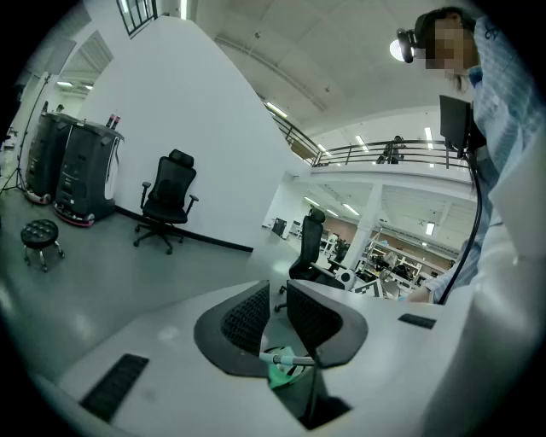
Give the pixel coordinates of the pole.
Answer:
(288, 360)

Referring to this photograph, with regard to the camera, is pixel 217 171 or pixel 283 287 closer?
pixel 283 287

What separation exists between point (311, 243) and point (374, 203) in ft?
6.758

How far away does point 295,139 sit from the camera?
3896 mm

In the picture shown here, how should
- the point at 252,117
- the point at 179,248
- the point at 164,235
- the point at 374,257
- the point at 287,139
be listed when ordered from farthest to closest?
the point at 287,139, the point at 374,257, the point at 252,117, the point at 179,248, the point at 164,235

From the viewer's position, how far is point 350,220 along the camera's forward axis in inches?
201.45

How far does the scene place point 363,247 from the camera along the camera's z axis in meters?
2.378

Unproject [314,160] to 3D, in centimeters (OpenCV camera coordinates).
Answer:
(143.6, -217.1, 443.0)

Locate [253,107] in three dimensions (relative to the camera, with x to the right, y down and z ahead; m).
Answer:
(-0.351, -1.786, 1.689)

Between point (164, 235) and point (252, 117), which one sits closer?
point (164, 235)

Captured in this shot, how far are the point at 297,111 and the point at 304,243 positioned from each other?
22.326 feet

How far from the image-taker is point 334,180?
136.88 inches

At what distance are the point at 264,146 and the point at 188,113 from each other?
4.111 feet

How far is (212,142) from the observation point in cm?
160.3

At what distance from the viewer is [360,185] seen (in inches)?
117.46

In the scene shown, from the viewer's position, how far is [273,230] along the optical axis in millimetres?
5570

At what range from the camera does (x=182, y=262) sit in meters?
1.229

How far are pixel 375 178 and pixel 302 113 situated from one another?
202.67 inches
